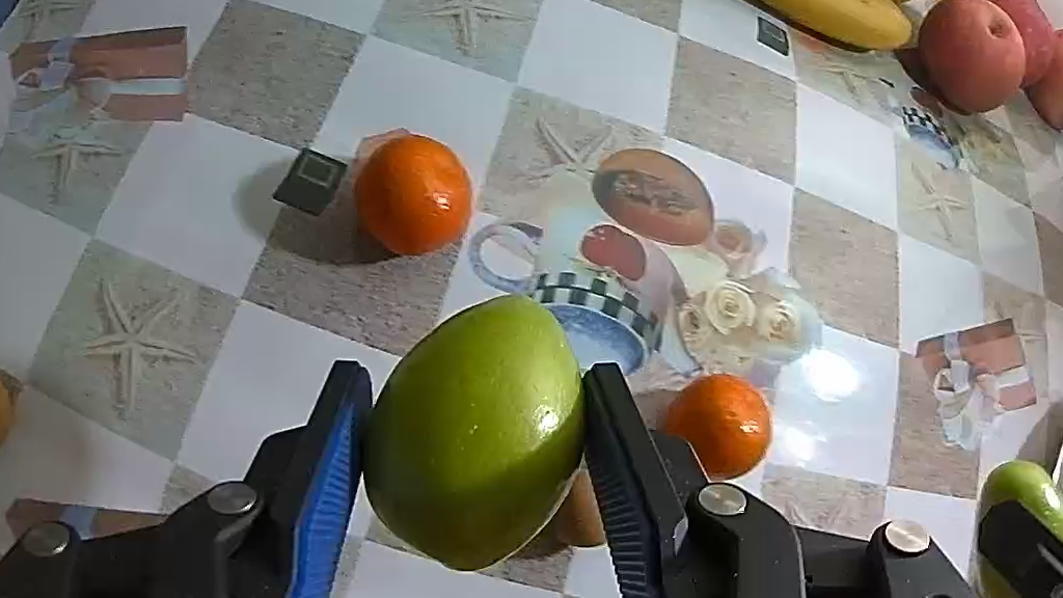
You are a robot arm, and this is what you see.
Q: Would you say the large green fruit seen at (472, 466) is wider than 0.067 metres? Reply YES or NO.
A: NO
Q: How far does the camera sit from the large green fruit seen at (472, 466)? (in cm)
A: Around 9.4 centimetres.
